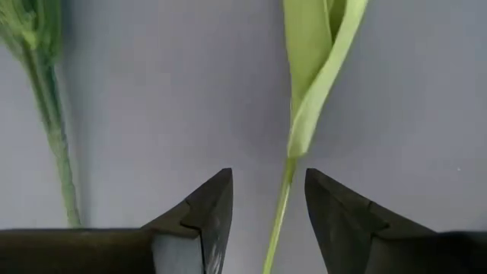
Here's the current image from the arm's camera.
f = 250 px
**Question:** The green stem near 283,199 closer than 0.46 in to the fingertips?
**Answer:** no

